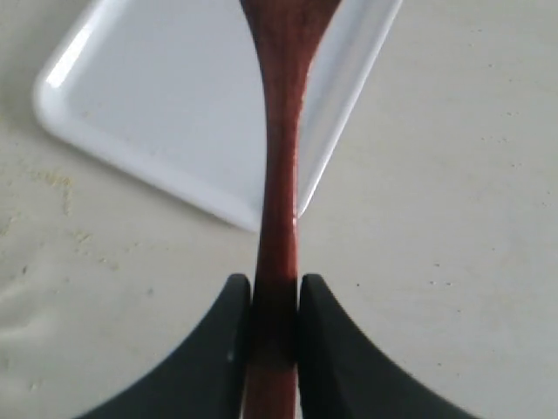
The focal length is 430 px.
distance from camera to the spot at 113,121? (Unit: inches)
12
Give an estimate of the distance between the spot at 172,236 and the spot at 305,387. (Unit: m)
0.20
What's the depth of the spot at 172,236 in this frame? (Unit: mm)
283
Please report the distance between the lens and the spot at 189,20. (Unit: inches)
12
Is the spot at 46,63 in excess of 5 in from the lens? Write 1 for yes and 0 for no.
1
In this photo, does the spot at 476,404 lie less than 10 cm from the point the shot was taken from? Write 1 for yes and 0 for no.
0
